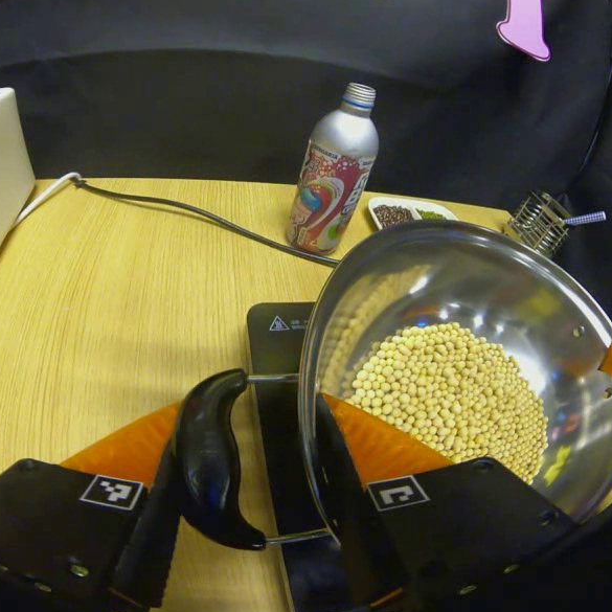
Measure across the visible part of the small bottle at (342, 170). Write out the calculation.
Real size ≈ 5.7 cm
Endpoints: (304, 157), (367, 179)
Size in the image = √((367 - 304)² + (179 - 157)²) = 67 px
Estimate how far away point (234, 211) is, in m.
0.375
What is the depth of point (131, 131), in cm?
44.3
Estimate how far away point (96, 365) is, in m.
0.213
